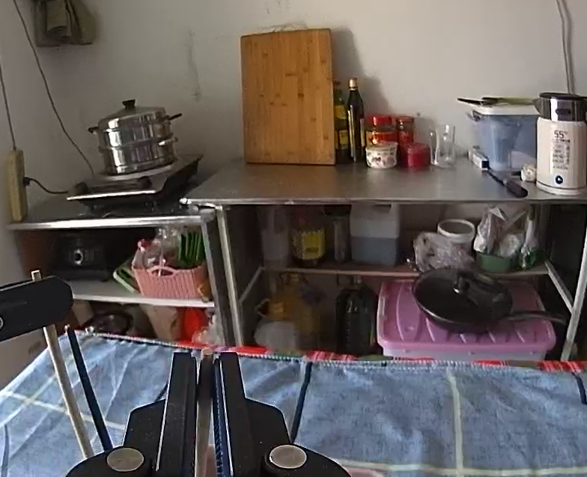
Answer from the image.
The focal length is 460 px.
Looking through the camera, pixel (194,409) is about 3.7 inches away.
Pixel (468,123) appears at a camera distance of 55.7 inches.
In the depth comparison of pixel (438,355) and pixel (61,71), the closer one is pixel (438,355).
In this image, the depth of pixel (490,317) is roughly 46.3 inches.
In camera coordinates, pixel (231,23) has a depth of 57.0 inches.
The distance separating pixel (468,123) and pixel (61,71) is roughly 58.2 inches.
